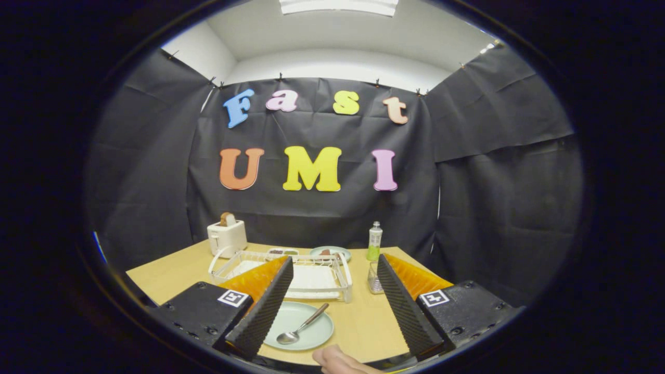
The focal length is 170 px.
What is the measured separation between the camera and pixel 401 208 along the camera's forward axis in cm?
103.3

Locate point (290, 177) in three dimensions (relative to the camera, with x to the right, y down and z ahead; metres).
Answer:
(-0.257, -0.069, 0.994)

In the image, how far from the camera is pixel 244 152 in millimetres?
965

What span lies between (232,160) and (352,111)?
35.09 inches

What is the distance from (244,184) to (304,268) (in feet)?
2.300

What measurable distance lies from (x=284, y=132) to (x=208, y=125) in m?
0.655

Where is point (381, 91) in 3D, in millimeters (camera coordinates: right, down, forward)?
(384, -877, 1089)

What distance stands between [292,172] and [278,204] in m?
0.237

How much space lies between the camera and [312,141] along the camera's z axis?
3.332 ft

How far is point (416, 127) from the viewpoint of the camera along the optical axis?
1064 millimetres

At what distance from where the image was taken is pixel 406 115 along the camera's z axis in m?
1.072

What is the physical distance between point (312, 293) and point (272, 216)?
66.8cm

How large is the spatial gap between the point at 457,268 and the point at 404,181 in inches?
30.24

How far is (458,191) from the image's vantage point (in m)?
0.834

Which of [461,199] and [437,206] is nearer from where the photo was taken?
[461,199]

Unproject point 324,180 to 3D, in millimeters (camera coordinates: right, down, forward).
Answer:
(-46, -47, 1016)

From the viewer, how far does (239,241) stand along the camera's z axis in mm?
677

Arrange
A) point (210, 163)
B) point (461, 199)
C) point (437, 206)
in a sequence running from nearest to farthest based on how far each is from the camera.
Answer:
point (461, 199), point (210, 163), point (437, 206)

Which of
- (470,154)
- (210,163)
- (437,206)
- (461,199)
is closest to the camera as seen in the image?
(470,154)

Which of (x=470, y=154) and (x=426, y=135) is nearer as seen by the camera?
(x=470, y=154)

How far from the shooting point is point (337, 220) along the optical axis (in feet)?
3.268

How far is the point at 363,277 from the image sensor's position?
1.728 ft

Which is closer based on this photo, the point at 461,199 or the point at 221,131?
the point at 461,199
